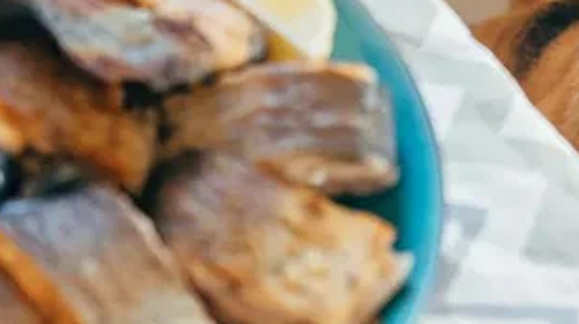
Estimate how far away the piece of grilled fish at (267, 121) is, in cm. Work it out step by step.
Edges: (168, 124), (395, 124)
Actual size ≈ 8.6 cm
Size in the image = 395 − 168 = 227 px
Focal length ≈ 1380 px
Distance from the camera = focal length × actual size / size in the image = 1380 × 8.6 / 227 = 52.3 cm
